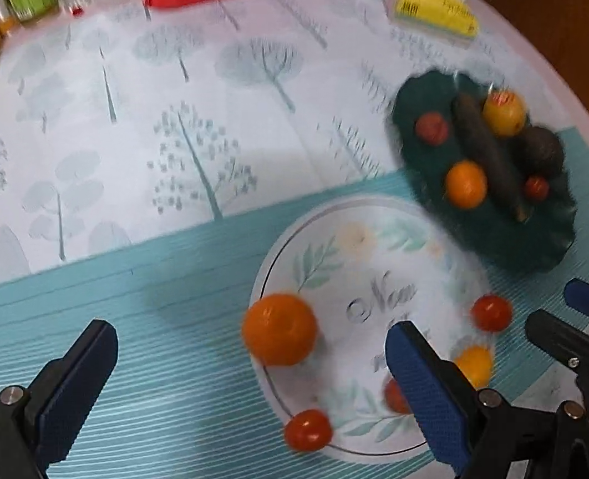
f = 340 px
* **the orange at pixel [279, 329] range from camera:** 18.7 cm.
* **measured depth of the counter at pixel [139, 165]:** 25.5 cm.
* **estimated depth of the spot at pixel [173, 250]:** 23.2 cm.
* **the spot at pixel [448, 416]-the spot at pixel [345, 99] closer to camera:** The spot at pixel [448, 416].
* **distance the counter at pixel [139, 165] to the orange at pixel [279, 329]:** 17.7 cm.
